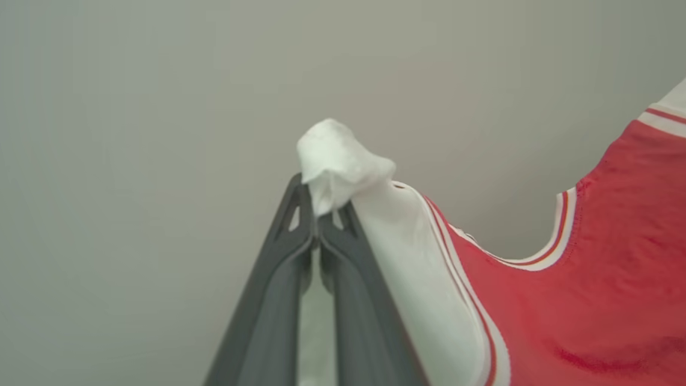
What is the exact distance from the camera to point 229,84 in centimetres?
33.3

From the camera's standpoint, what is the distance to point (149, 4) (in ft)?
0.88

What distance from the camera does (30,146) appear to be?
0.28 meters

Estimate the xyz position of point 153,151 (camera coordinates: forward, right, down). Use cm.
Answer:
(33.4, -18.4, -4.0)

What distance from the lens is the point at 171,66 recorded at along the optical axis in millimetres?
304

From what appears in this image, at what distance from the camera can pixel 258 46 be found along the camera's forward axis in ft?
1.07

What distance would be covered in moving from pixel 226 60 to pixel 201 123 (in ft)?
0.22

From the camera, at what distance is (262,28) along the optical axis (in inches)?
12.64

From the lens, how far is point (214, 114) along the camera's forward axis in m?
0.34

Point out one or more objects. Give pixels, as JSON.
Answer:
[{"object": "garment", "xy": [645, 262]}]

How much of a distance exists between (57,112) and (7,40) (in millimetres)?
64

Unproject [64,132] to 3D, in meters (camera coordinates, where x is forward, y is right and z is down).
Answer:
(0.286, -0.243, -0.052)

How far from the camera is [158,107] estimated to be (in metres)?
0.32
